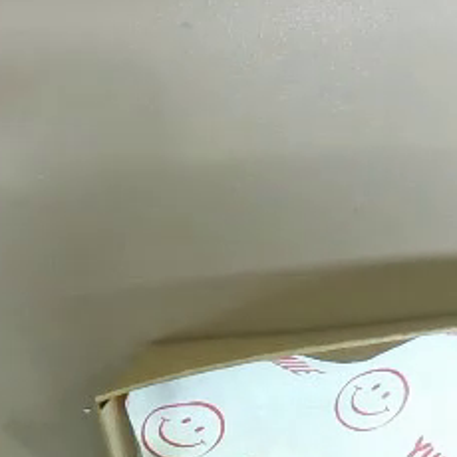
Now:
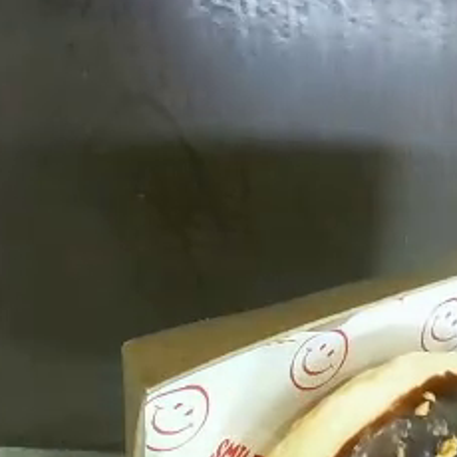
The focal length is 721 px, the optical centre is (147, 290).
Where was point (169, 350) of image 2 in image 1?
moved
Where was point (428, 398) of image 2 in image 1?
out of view
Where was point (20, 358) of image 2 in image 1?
out of view
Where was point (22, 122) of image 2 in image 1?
out of view
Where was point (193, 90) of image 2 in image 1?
out of view
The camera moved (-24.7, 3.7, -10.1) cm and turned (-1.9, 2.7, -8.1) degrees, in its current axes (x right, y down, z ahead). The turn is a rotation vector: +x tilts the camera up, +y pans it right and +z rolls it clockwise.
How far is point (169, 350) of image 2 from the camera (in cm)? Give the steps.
In image 1: it moved, so can't triangulate
Depth: about 14.2 cm
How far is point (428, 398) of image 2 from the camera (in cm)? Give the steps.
In image 1: out of view, so can't triangulate
Depth: about 15.3 cm
